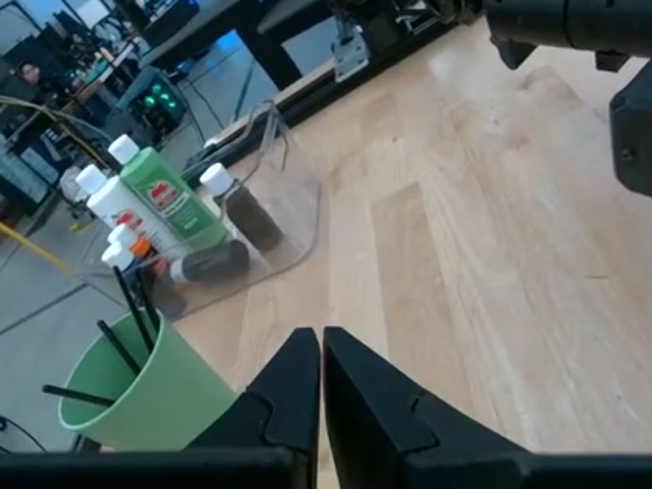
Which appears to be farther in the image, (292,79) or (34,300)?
(34,300)

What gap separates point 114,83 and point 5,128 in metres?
1.026

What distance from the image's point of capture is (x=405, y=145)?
0.518 m

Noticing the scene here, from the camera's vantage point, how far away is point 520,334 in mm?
299

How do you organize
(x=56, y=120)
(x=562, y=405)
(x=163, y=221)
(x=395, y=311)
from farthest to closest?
1. (x=56, y=120)
2. (x=163, y=221)
3. (x=395, y=311)
4. (x=562, y=405)

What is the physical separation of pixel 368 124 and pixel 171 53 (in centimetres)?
80.5

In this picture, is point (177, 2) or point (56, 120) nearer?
point (177, 2)

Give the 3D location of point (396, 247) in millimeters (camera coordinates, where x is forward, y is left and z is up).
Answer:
(414, -55, -3)

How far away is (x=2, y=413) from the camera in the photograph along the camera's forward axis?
262.4cm

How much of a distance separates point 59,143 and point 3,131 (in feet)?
1.524

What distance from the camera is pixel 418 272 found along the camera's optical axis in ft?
1.248

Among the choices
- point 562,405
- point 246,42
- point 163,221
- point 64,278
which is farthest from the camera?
point 64,278

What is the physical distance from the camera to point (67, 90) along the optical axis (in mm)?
4223

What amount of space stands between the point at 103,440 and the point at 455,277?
9.70 inches

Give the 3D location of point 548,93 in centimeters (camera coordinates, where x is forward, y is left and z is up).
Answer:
(44.6, -18.4, 12.6)

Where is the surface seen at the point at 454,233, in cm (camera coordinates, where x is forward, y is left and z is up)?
(38.8, -9.4, 0.8)

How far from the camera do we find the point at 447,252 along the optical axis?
1.242 feet

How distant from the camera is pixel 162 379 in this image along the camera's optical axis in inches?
10.63

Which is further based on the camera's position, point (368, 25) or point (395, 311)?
point (368, 25)

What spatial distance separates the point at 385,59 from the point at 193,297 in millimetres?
397

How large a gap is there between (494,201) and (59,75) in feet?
16.014

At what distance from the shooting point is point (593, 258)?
1.017 ft

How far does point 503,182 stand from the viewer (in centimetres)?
39.8
